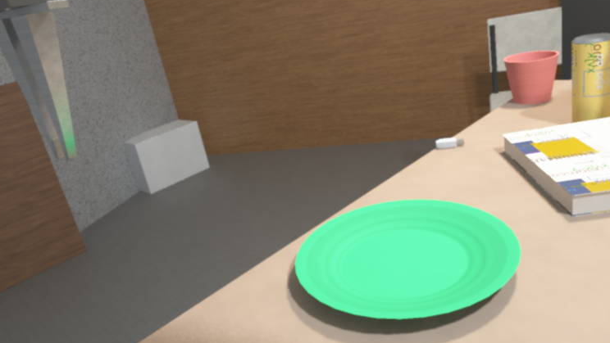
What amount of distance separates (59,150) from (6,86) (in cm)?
243.6

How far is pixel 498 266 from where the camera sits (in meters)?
0.430

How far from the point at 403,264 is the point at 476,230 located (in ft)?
0.290

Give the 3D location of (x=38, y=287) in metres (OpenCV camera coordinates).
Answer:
(-1.425, 0.623, 2.468)

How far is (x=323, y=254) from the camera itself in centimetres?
51.1

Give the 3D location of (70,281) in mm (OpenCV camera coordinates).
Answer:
(-1247, 586, 2468)

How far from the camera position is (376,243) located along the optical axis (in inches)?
20.72

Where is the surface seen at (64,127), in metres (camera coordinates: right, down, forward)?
(-0.200, -0.037, 0.383)

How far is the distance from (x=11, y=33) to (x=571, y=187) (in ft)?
1.825

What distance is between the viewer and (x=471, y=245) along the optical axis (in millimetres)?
483

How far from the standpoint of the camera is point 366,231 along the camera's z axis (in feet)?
1.801

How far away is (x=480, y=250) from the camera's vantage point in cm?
47.0

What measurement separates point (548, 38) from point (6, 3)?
2565 mm

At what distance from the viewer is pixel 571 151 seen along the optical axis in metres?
0.606

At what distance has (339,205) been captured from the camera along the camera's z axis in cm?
271.4

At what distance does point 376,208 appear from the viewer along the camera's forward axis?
57.6 centimetres

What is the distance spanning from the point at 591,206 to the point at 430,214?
0.535ft

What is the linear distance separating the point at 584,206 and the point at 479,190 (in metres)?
0.125
